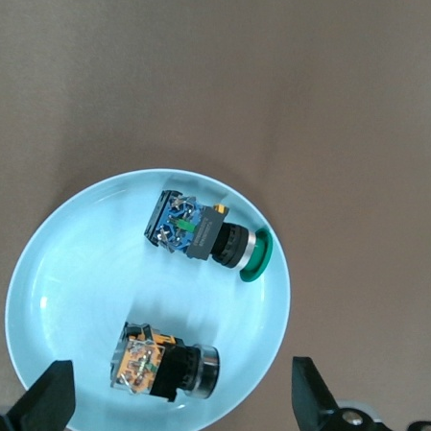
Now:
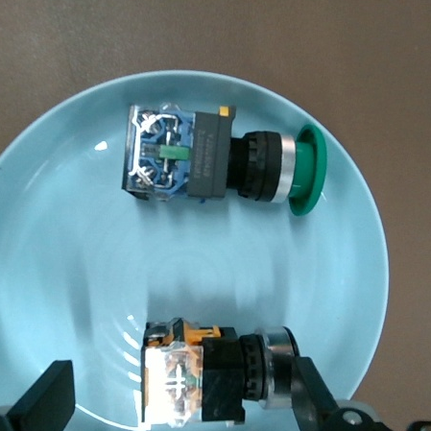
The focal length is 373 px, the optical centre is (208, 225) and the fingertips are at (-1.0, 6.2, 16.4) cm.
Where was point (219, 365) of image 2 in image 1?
[170, 361]
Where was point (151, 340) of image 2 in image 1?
[130, 334]
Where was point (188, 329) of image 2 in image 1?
[154, 333]
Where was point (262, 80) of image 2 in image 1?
[245, 189]
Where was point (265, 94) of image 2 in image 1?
[246, 203]
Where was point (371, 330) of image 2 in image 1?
[264, 363]
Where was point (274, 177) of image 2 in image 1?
[238, 256]
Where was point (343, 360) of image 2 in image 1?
[241, 377]
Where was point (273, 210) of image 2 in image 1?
[228, 271]
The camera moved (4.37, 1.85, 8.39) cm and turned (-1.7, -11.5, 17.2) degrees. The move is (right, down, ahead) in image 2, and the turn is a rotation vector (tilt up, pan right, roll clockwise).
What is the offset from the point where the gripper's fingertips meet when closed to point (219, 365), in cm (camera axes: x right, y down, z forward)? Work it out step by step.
Same point in image 1: (170, 361)
Lens distortion: small
Without the rotation = (170, 361) rotated by (1.7, 11.5, -17.2) degrees = (284, 344)
Disparity in x = 284 - 219 = 65 px
Pixels from centre = 284 - 208 = 76 px
Depth = (focal length · move right - pixels from centre · move ahead) / disparity = (373 · 4.37 - 76 · 8.39) / 65 = (1630.01 - 637.64) / 65 = 992.37 / 65 = 15.3 cm
Right of the camera = (x - centre x) · depth / focal length = (219 - 208) · 15.3 / 373 = 0.5 cm
Down from the camera = (y - centre y) · depth / focal length = (365 - 225) · 15.3 / 373 = 5.7 cm
Offset = (right, down, depth) - fingertips = (0.5, 5.7, 15.3) - (-1.0, 6.2, 16.4) = (1.5, -0.5, -1.1) cm
Between the fingers? yes
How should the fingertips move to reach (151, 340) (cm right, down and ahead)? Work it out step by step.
Same point in image 1: (130, 334)
Lens distortion: small
Without the rotation = (130, 334) rotated by (1.7, 11.5, -17.2) degrees = (238, 328)
Disparity in x = 238 - 151 = 87 px
Pixels from centre = 238 - 208 = 30 px
Depth = (focal length · move right - pixels from centre · move ahead) / disparity = (373 · 4.37 - 30 · 8.39) / 87 = (1630.01 - 251.7) / 87 = 1378.31 / 87 = 15.8 cm
Right of the camera = (x - centre x) · depth / focal length = (151 - 208) · 15.8 / 373 = -2.4 cm
Down from the camera = (y - centre y) · depth / focal length = (340 - 225) · 15.8 / 373 = 4.9 cm
Offset = (right, down, depth) - fingertips = (-2.4, 4.9, 15.8) - (-1.0, 6.2, 16.4) = (-1.4, -1.3, -0.6) cm
Between the fingers? maybe
